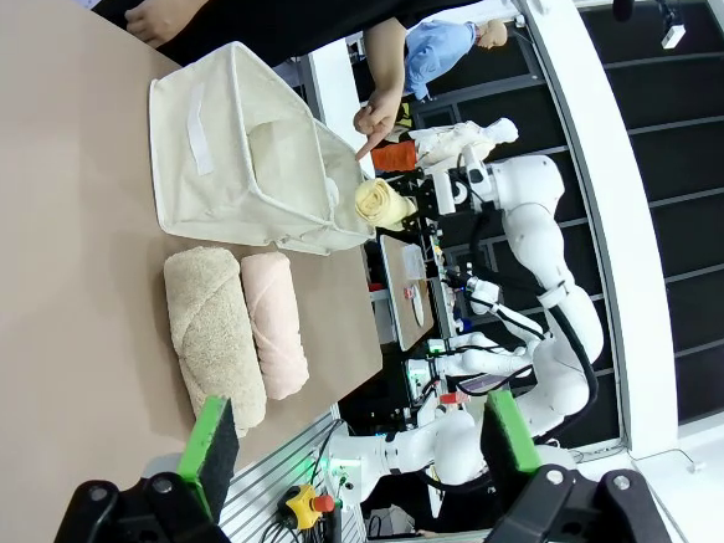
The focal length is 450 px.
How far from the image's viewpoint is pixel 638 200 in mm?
3575

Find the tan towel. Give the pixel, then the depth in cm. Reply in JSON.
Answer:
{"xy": [212, 334], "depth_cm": 46.1}

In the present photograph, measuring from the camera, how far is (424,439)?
1.077 metres

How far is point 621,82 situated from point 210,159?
4473mm

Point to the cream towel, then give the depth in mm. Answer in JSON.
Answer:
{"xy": [275, 323], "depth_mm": 636}

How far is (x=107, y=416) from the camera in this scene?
0.365m

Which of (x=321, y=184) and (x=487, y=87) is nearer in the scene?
(x=321, y=184)

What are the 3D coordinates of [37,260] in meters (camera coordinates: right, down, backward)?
(-0.284, -0.011, -0.325)

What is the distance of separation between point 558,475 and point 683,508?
3649 mm

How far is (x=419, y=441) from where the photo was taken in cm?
107.7

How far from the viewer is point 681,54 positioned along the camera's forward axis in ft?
11.171

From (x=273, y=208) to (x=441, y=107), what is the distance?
409.2 centimetres

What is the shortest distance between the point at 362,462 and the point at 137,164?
910 millimetres

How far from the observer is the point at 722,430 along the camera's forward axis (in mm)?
3152

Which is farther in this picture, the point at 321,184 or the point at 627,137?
the point at 627,137

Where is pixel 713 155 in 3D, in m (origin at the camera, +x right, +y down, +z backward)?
(3.438, -1.142, -3.367)

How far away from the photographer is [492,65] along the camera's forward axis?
13.291 feet

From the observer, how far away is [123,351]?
0.408 metres
